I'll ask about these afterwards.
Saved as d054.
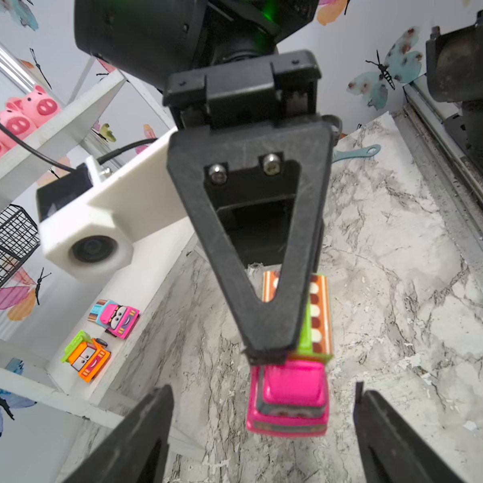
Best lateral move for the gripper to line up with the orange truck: left.
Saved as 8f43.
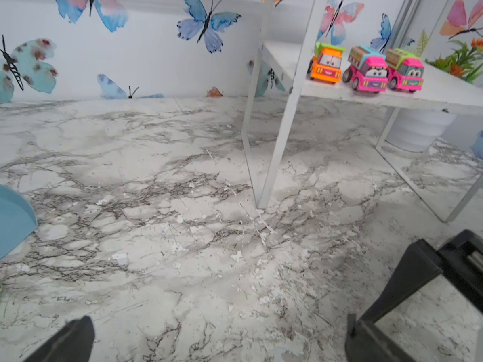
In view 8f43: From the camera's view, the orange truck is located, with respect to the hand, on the right.
